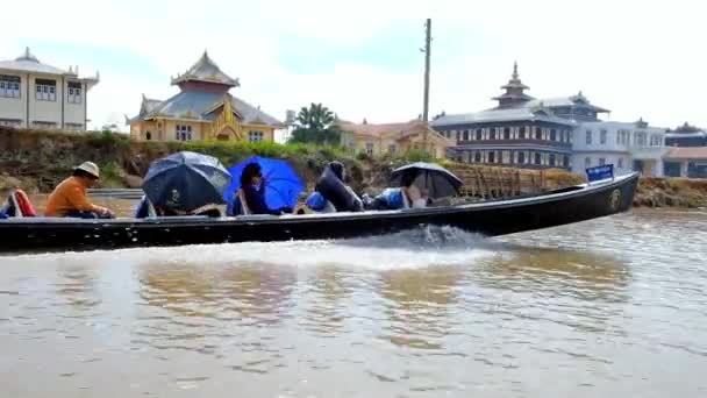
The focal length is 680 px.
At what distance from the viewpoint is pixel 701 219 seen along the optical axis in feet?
91.5

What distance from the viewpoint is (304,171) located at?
31281mm

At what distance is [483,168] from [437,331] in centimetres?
3020

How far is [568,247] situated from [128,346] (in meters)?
9.99

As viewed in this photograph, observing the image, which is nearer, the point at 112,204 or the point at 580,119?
the point at 112,204

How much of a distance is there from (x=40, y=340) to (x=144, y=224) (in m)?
4.15

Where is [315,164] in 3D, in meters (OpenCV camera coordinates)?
(-1.77, -1.60, 31.62)

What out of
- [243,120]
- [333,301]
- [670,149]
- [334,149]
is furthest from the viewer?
[670,149]

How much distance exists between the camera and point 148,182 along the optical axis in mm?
9883

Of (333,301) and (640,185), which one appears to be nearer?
(333,301)

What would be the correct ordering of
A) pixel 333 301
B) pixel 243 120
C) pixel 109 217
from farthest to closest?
pixel 243 120 → pixel 109 217 → pixel 333 301

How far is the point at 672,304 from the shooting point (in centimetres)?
746

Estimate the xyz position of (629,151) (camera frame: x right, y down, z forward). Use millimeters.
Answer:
(23894, -4074, 58500)

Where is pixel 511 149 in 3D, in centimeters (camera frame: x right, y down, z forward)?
(1289, -404, 5531)

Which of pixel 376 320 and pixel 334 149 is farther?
pixel 334 149

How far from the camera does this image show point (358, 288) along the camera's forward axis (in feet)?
24.9

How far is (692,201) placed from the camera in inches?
1527

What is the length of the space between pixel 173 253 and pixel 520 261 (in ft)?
17.0

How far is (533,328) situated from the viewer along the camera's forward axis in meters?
5.98

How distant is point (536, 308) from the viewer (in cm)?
685

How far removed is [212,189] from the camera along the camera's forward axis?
388 inches

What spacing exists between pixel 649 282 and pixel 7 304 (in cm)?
764

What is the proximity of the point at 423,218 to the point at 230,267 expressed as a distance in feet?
12.2
